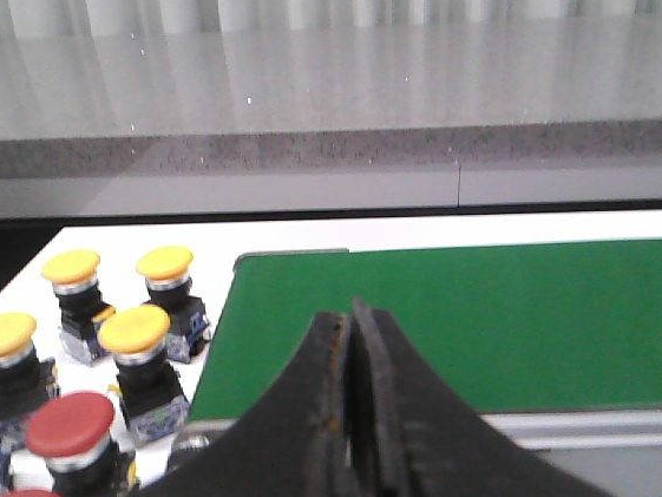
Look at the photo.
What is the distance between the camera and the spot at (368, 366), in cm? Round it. about 10 centimeters
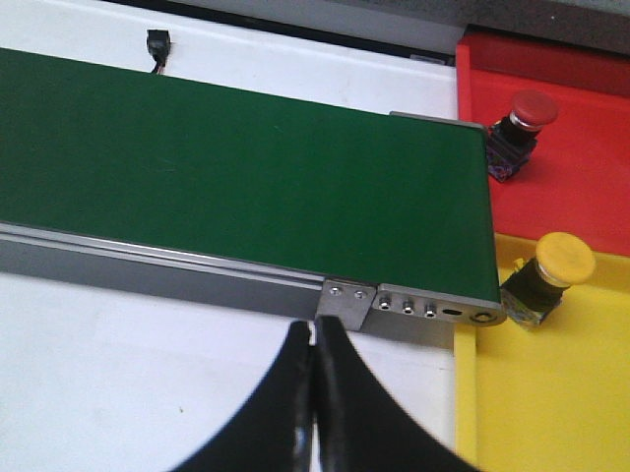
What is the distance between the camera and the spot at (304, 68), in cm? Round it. about 50 centimeters
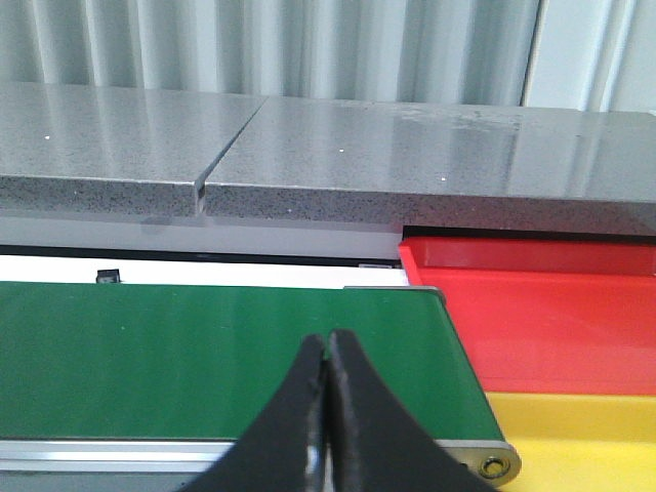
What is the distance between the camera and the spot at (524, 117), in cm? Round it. about 97 centimeters
